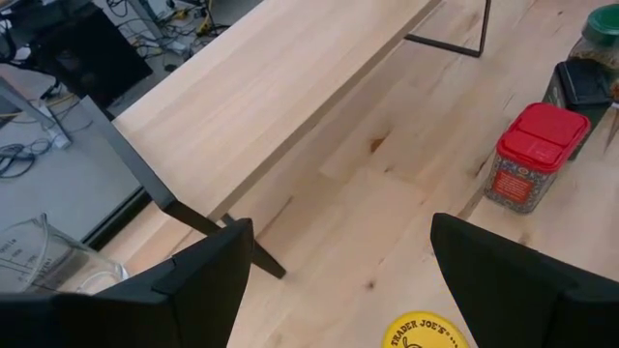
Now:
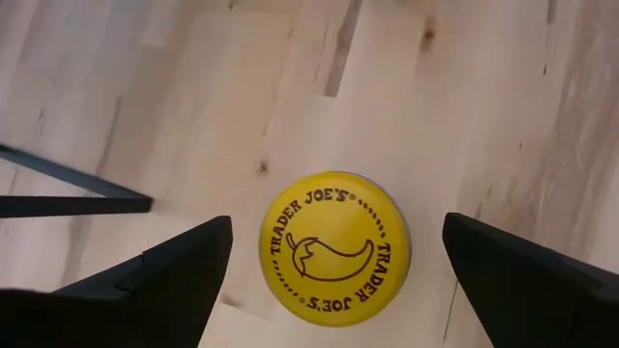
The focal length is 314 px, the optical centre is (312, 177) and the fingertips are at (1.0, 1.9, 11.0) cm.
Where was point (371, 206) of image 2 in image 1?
[457, 343]
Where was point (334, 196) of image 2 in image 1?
[437, 328]
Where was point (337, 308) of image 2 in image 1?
out of view
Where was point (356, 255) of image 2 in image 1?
out of view
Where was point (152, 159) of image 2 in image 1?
[296, 245]
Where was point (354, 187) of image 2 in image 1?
[449, 328]
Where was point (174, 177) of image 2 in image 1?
[307, 263]
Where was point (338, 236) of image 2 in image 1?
out of view
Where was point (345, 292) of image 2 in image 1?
out of view
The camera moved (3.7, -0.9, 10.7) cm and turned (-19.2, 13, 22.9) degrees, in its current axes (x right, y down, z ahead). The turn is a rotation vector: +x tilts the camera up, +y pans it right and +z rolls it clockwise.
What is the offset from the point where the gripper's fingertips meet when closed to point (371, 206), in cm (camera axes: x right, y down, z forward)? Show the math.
In image 1: (457, 343)
Lens distortion: small, but the point shifts too little to triangulate reliably
Depth ≈ 9.5 cm
Right of the camera = (x - centre x) * depth / focal length = (371 - 312) * 9.5 / 314 = 1.8 cm
Down from the camera = (y - centre y) * depth / focal length = (206 - 177) * 9.5 / 314 = 0.9 cm
From the fingertips = (right, down, depth) - fingertips = (1.8, 0.9, 9.5) - (1.0, 1.9, 11.0) = (0.8, -1.0, -1.5) cm
Between the fingers? maybe
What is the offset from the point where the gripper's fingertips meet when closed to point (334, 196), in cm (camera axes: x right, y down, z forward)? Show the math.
In image 1: (437, 328)
Lens distortion: small
Without the rotation = (437, 328) rotated by (19.2, -13, -22.9) degrees = (378, 171)
Disparity in x = 378 - 334 = 44 px
Pixels from centre = 378 - 312 = 66 px
Depth = (focal length * move right - pixels from centre * move ahead) / disparity = (314 * 3.7 - 66 * 10.7) / 44 = (1161.8 - 706.2) / 44 = 455.6 / 44 = 10.4 cm
Right of the camera = (x - centre x) * depth / focal length = (334 - 312) * 10.4 / 314 = 0.7 cm
Down from the camera = (y - centre y) * depth / focal length = (196 - 177) * 10.4 / 314 = 0.6 cm
From the fingertips = (right, down, depth) - fingertips = (0.7, 0.6, 10.4) - (1.0, 1.9, 11.0) = (-0.3, -1.3, -0.6) cm
Between the fingers? maybe
